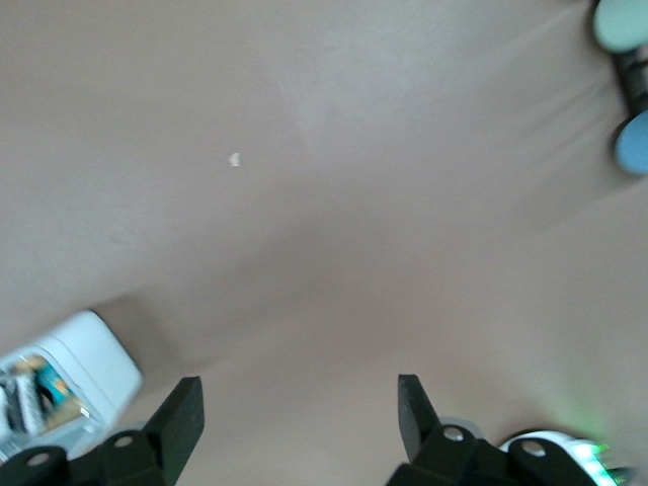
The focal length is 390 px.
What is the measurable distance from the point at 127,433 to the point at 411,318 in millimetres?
512

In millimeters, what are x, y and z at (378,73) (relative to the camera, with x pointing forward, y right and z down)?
(488, 65, -214)

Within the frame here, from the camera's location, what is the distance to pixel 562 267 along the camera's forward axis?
56.1 centimetres

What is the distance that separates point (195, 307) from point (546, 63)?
1.882ft

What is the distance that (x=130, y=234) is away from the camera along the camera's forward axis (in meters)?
0.55

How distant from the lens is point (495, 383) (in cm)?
61.4

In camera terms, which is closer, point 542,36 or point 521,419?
point 542,36

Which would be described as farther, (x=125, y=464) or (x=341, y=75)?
(x=341, y=75)

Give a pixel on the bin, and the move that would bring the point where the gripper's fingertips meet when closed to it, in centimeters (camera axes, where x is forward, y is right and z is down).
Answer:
(76, 367), offset (32.8, -30.6, 9.6)

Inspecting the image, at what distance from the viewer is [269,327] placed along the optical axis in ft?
1.93

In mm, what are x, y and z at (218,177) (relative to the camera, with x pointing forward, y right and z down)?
(525, -145, -90)

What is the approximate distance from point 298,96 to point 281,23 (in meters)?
0.09

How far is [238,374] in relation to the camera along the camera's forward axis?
0.61 meters

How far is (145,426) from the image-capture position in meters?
0.12

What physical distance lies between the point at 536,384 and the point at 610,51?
18.86 inches

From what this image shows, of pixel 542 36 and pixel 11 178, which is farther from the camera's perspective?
pixel 11 178

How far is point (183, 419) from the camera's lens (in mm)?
131

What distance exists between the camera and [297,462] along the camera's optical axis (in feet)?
2.16
